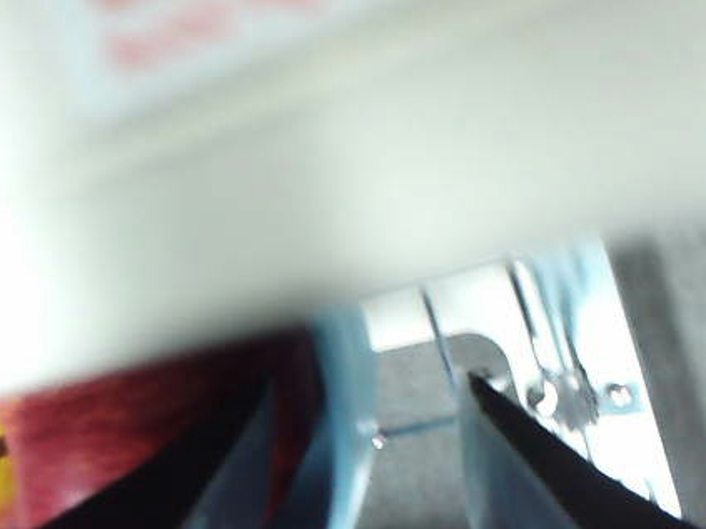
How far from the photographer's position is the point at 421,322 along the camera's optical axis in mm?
254

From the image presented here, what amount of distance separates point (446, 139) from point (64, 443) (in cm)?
9.7

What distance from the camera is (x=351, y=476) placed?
0.125 metres

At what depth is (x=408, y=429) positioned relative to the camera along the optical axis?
0.264 m

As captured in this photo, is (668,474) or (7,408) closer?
(7,408)

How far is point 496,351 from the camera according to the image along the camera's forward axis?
24.6 centimetres

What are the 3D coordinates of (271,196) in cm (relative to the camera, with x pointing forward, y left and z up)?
(4.2, 0.5, 0.4)

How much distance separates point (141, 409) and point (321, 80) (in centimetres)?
9.0

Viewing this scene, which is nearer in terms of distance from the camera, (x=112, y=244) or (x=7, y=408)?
(x=112, y=244)

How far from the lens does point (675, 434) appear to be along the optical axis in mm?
229

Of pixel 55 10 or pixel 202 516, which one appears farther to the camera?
pixel 202 516

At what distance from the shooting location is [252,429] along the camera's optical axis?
0.109 m

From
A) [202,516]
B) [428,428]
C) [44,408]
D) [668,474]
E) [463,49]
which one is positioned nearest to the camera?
[463,49]

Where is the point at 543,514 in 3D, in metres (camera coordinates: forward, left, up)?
(0.090, -0.023, -0.030)

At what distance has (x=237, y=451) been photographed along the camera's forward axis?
0.102 metres

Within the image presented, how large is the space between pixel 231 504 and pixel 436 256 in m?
0.069

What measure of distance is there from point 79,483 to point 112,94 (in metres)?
0.092

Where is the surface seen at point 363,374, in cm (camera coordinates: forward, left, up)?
(13.7, -0.2, -2.0)

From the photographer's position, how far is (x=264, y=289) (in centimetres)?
4.4

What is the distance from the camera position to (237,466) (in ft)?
0.336

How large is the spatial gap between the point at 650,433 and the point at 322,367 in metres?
0.146

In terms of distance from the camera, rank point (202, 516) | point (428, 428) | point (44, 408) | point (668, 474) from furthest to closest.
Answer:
point (428, 428)
point (668, 474)
point (44, 408)
point (202, 516)
